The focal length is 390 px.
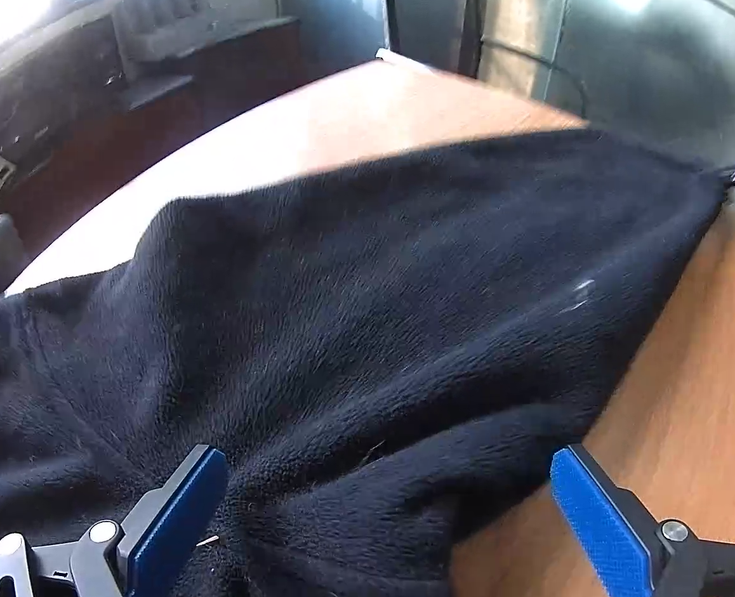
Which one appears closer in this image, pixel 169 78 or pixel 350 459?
pixel 350 459

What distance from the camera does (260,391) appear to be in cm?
16.3

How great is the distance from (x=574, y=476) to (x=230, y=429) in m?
0.13

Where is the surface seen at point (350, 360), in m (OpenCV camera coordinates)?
(-0.008, 0.027, 0.171)

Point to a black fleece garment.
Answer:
[344, 297]

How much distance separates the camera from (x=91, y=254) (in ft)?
0.90

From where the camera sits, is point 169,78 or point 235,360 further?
point 169,78

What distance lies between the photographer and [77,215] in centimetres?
95.3

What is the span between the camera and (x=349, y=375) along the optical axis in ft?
0.55

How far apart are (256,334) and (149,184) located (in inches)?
9.90

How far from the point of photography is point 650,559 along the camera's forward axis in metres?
0.05

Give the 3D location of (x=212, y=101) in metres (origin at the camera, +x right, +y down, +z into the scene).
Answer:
(-0.595, -0.762, 1.293)

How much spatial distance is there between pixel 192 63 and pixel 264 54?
0.35m

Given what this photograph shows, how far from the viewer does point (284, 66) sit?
150.0 cm

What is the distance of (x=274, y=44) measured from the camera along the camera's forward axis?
139.3 cm

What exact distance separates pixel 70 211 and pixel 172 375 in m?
1.16

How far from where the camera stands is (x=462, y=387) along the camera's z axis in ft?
0.51

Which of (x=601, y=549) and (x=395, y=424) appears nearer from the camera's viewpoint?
(x=601, y=549)
